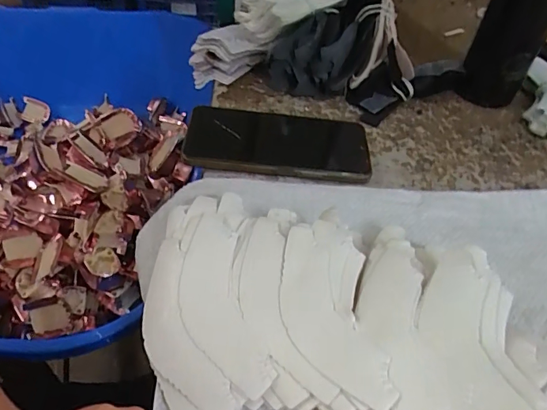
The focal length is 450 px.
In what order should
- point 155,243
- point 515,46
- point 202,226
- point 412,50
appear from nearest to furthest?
point 202,226, point 155,243, point 515,46, point 412,50

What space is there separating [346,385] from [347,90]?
32.8 cm

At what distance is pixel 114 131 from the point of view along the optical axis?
577 mm

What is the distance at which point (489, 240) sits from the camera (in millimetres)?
354

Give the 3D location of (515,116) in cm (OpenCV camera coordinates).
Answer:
(26.5, -9.7, 49.4)

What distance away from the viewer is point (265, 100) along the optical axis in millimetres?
466

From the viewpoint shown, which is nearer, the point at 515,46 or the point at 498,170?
the point at 498,170

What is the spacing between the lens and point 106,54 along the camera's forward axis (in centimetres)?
76.9

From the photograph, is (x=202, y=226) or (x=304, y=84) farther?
(x=304, y=84)

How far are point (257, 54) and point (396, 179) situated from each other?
0.705 feet

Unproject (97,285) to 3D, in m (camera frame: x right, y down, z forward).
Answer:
(-0.177, 0.082, 0.449)

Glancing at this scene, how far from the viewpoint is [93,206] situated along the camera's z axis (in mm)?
477

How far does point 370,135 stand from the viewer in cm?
44.2

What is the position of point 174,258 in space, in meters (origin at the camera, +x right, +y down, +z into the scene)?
(-0.064, 0.035, 0.289)

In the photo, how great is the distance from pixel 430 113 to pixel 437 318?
0.29 m

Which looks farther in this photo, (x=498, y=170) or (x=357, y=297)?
(x=498, y=170)

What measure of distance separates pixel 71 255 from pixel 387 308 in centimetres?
34.8

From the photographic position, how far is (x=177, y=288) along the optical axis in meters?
0.28

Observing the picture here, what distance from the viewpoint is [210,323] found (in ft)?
0.87

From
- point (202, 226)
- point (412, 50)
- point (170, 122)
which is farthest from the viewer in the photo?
point (170, 122)

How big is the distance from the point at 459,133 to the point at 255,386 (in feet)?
1.11

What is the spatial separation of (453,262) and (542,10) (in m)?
0.32

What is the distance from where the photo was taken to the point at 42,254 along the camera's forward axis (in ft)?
1.53
